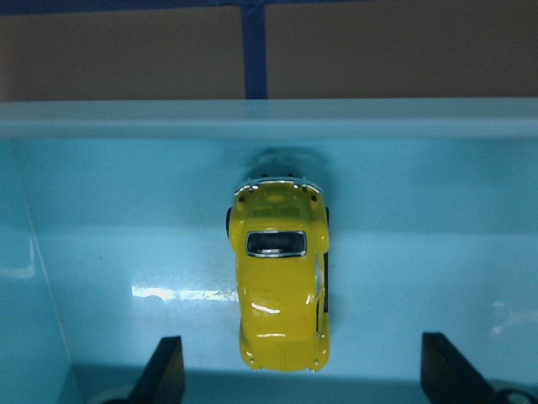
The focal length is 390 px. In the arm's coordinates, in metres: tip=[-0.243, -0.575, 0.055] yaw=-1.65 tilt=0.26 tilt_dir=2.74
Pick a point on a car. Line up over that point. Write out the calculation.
Car: pixel (277, 218)
Where the gripper would land: (300, 315)
Gap right in the image ≈ -0.010 m
Gap up in the image ≈ 0.047 m
Image right, in the arm's axes = (cos(yaw), sin(yaw)) = (cos(-1.65), sin(-1.65)) = (-0.079, -0.997)
Image up, in the arm's axes = (-sin(yaw), cos(yaw)) = (0.997, -0.079)
Move = gap right × image right + gap up × image up = -0.010 × (-0.079, -0.997) + 0.047 × (0.997, -0.079) = (0.048, 0.006) m
New position = tip + move = (-0.243, -0.575) + (0.048, 0.006) = (-0.195, -0.569) m
Distance to move = √(0.048² + 0.006²) = 0.048 m
Lined up before the move (within 0.02 m)? 0.048 ≥ 0.02, so no
